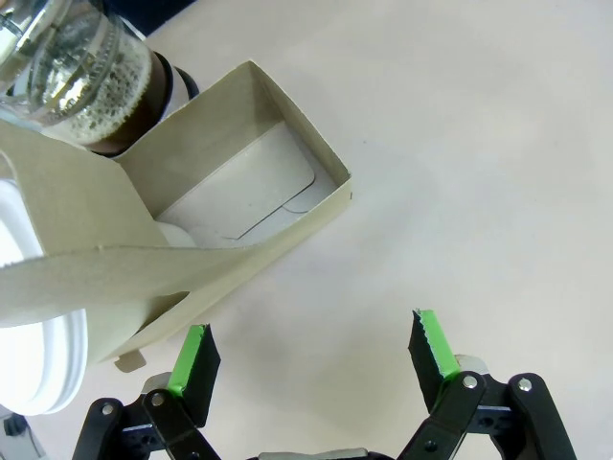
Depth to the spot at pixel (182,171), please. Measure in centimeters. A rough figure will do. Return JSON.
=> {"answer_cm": 23}
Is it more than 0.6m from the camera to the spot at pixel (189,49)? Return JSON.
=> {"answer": false}
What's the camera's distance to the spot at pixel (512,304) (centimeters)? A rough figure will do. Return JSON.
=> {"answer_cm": 22}
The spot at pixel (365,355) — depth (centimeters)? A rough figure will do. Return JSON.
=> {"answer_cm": 23}
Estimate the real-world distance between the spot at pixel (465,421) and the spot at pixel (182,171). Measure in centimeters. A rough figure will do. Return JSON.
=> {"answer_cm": 22}
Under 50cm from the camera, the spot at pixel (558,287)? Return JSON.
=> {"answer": true}
